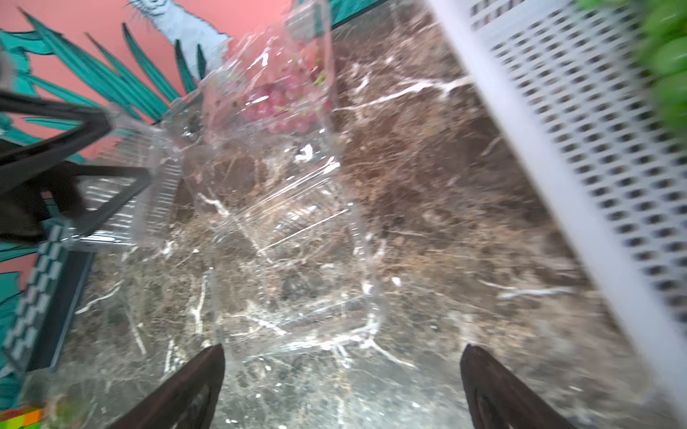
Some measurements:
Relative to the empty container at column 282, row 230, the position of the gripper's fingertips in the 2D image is lower.
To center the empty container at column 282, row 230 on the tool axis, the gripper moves 7.4 cm left and 5.5 cm down.
